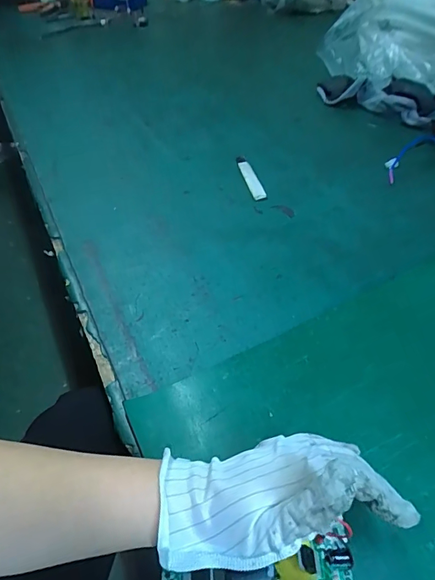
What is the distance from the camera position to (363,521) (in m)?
0.33

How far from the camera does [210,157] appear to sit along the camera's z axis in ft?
2.49

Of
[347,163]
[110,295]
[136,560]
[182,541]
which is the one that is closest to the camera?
[182,541]

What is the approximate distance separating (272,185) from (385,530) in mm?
514

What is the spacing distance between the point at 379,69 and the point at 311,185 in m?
0.53

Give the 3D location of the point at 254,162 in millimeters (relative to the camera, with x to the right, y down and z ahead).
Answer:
(67, -230, 753)

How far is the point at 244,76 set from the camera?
1.07 m

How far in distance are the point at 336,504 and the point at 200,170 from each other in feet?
2.05

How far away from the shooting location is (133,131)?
2.854ft

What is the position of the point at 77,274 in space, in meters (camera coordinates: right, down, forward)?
(-0.181, -0.020, 0.543)

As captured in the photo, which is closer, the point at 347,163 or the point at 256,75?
the point at 347,163

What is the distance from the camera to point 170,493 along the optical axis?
25.5 centimetres

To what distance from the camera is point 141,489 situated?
0.25 metres

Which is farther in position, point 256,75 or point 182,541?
point 256,75

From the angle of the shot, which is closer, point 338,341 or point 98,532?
point 98,532

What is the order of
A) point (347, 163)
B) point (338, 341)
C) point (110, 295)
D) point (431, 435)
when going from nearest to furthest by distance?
1. point (431, 435)
2. point (338, 341)
3. point (110, 295)
4. point (347, 163)

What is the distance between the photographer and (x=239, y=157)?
752mm

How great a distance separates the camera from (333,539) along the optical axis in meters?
0.32

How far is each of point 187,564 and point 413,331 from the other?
345 millimetres

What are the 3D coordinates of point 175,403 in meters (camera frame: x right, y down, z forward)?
(-0.040, 0.111, 0.407)

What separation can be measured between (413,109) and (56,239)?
0.70 meters

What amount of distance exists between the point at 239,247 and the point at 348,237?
0.502 feet

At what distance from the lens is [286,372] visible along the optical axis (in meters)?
0.43
